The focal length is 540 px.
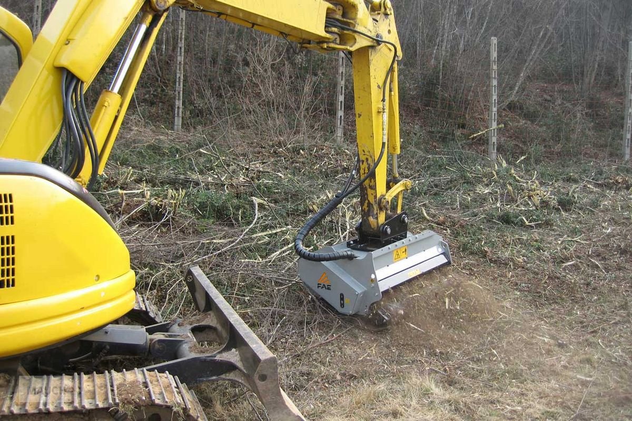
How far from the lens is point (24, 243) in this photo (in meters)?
2.20

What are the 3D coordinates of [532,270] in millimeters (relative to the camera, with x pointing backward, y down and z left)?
(-5820, 653, -2340)

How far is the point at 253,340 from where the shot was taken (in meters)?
2.88

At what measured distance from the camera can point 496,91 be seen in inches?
403

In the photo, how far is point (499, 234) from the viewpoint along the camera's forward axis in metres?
6.70

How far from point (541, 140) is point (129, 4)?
1083cm

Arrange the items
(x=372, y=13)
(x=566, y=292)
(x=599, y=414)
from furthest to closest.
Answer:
1. (x=566, y=292)
2. (x=372, y=13)
3. (x=599, y=414)

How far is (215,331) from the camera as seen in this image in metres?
3.66

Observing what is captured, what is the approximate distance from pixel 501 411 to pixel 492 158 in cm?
730

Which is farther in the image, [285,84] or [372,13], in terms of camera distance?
[285,84]

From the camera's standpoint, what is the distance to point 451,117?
38.6 feet

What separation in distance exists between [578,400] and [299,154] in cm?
621

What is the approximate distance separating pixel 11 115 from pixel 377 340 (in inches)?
126

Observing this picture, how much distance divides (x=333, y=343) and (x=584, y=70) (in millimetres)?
12700

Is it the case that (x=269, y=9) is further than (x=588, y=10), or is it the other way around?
(x=588, y=10)

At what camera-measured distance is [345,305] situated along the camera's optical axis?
15.3ft

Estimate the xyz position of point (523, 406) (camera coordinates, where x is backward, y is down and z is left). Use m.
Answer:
(-3.58, 1.31, -1.38)

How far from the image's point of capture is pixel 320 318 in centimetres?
482

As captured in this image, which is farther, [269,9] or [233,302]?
[233,302]

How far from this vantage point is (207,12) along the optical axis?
133 inches

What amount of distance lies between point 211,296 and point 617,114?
40.4 feet

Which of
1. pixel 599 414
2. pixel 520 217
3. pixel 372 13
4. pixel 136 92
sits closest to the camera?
pixel 599 414

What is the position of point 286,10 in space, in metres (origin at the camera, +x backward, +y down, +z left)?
(-3.67, -1.36, 0.20)
